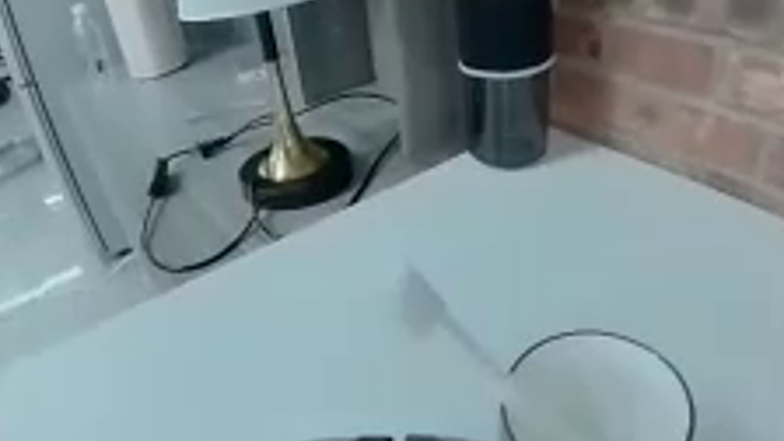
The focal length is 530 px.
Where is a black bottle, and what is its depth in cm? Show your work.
Pixel: (505, 36)
Endpoints: (460, 38), (551, 29)
Size in pixels = √((551 - 460)² + (38 - 29)²) = 91 px
Physical size ≈ 8.1 cm
Distance from the camera = focal length × physical size / size in pixels = 530 × 8.1 / 91 = 47.2 cm
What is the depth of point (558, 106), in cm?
58.1
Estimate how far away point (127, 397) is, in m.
0.332
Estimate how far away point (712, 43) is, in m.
0.405
